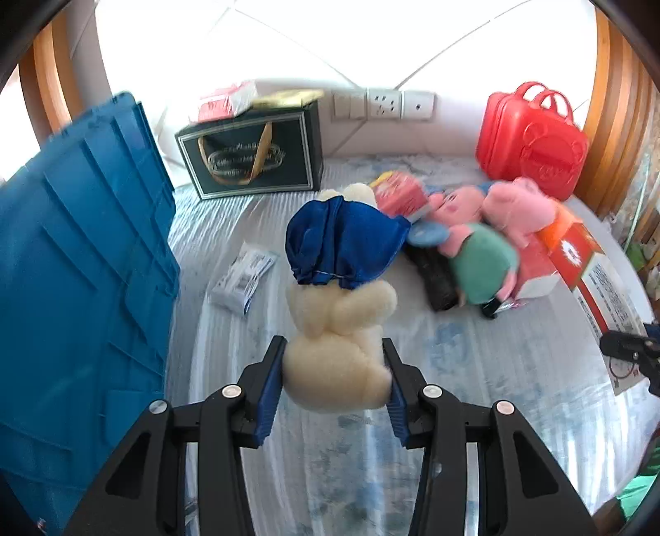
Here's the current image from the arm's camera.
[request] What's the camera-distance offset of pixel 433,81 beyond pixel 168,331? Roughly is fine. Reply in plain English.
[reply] With pixel 168,331 set to zero depth, pixel 433,81 sits at 11cm.
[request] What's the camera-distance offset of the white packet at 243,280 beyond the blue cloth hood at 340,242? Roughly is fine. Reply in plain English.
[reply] With the blue cloth hood at 340,242 set to zero depth, the white packet at 243,280 sits at 24cm.
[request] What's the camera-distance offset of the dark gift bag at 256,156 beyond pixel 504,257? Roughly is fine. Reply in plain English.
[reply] With pixel 504,257 set to zero depth, the dark gift bag at 256,156 sits at 14cm.
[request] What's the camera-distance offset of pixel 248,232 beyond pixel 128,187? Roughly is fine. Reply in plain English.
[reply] With pixel 128,187 set to zero depth, pixel 248,232 sits at 24cm.
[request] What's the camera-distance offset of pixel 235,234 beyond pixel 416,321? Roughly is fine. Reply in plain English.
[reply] With pixel 416,321 set to zero depth, pixel 235,234 sits at 12cm.
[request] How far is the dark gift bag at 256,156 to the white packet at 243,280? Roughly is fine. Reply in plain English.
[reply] Measured point to point, the dark gift bag at 256,156 and the white packet at 243,280 are 24cm apart.
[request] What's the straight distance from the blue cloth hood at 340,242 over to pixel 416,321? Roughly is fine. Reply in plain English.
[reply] The distance of the blue cloth hood at 340,242 from pixel 416,321 is about 24cm.
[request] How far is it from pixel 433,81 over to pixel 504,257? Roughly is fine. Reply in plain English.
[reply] Pixel 433,81 and pixel 504,257 are 47cm apart.
